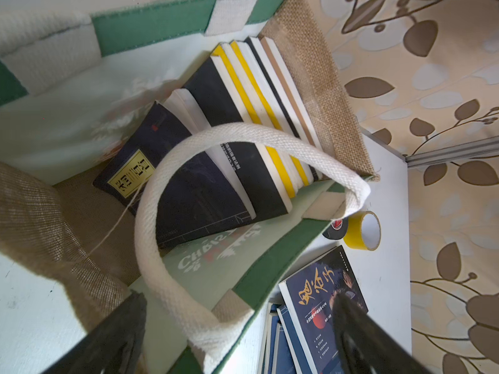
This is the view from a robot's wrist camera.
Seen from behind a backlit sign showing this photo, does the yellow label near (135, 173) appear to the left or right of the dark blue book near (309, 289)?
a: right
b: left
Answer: a
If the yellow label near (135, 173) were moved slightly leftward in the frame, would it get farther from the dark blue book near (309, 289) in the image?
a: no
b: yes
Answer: b
